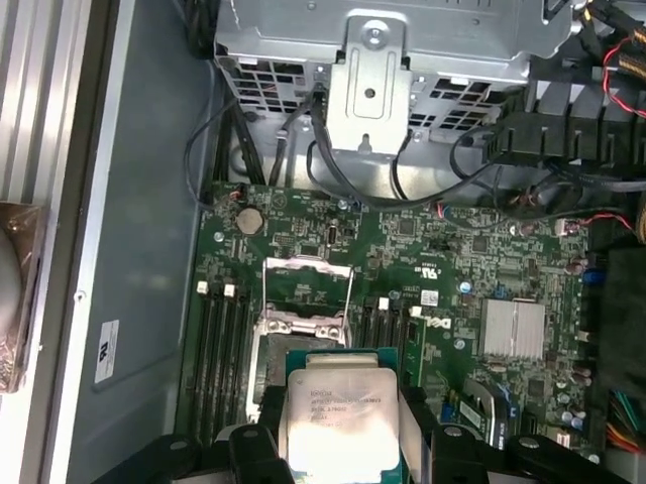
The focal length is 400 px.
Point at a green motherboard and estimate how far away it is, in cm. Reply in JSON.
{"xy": [438, 289], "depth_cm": 31.1}
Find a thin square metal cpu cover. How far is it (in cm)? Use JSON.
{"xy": [341, 410], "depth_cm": 15.5}
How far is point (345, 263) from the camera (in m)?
0.313
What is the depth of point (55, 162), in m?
0.345
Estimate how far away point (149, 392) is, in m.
0.262
